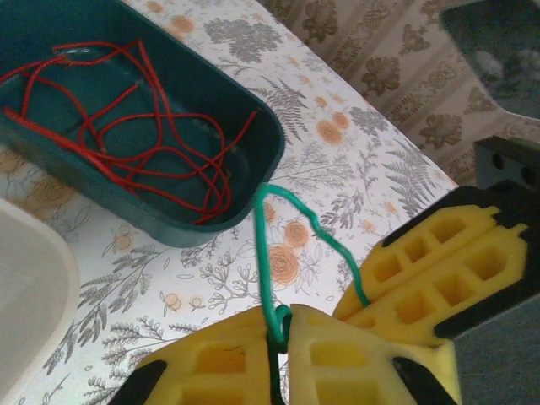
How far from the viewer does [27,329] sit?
0.21 metres

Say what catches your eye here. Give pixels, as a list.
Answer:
- red cable (156, 181)
- teal tray (245, 202)

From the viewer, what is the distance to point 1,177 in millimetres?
246

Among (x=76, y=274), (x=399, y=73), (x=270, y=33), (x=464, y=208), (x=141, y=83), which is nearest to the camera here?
(x=464, y=208)

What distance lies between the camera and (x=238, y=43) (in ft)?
1.50

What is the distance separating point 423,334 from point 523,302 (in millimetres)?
24

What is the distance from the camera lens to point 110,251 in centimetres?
25.6

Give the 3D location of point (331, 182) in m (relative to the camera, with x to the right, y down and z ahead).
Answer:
(0.072, -0.025, 0.405)

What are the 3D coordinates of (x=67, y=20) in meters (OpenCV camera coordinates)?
(-0.186, -0.165, 0.294)

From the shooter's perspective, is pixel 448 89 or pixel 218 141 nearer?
pixel 218 141

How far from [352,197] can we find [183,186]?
209 millimetres

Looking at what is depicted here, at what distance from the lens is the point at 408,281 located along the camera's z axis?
10.4 centimetres

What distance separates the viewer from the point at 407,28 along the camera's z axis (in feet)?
1.63

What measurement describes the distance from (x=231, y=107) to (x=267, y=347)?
0.950ft

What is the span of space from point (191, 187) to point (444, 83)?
1.437 ft

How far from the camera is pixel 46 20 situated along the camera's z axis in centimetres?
28.2

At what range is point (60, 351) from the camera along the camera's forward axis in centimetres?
21.3

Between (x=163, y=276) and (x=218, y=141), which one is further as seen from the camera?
(x=218, y=141)
